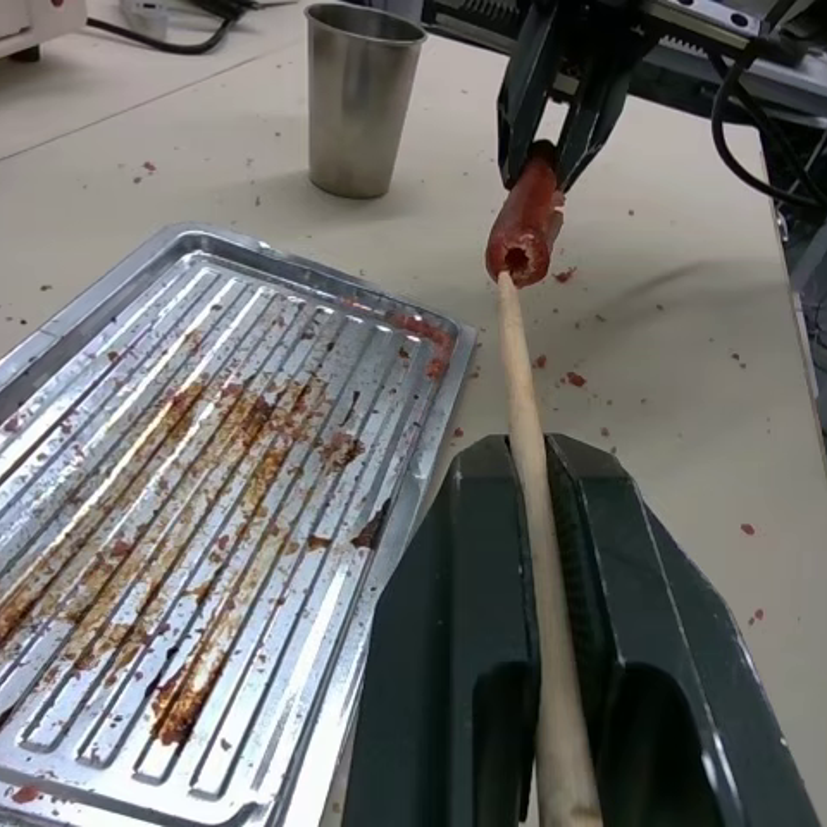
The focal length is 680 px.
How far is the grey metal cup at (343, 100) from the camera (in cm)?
36.7
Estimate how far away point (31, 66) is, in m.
0.44
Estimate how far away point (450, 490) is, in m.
0.08
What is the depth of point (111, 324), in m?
0.26
